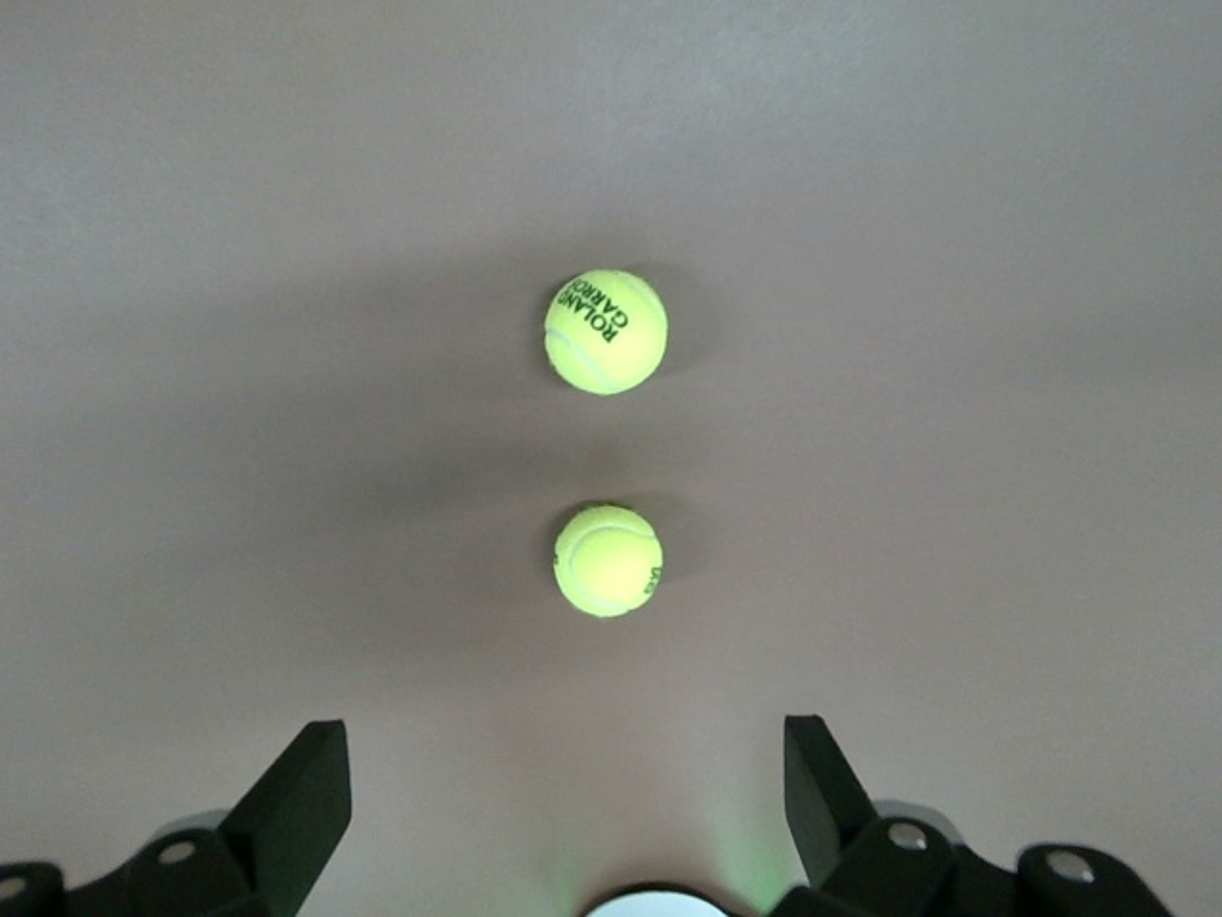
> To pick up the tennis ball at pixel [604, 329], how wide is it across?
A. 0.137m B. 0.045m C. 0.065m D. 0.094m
C. 0.065m
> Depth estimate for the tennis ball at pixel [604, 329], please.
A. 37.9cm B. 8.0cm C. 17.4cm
A. 37.9cm
